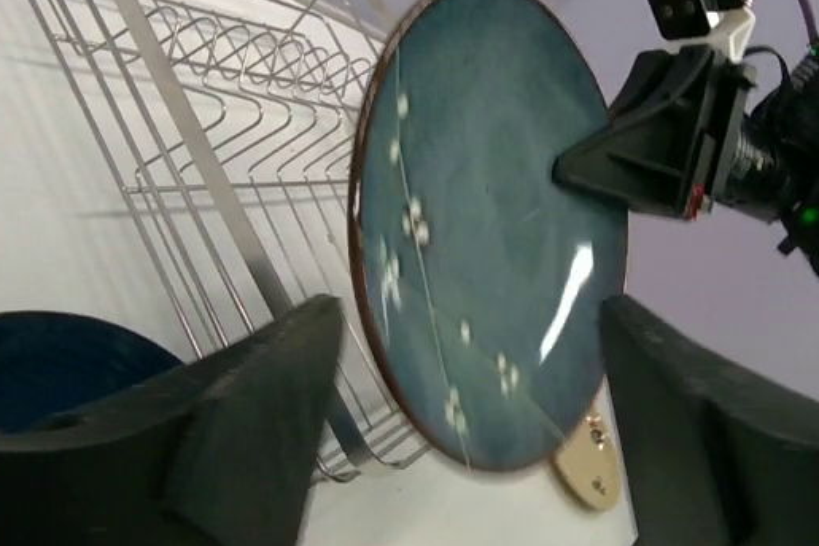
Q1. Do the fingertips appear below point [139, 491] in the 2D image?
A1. no

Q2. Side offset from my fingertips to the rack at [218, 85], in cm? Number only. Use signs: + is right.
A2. -22.1

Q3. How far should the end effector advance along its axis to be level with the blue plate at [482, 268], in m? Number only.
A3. 0.077

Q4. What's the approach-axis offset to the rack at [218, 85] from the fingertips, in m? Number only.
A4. 0.337

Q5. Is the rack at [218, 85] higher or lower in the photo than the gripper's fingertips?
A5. higher

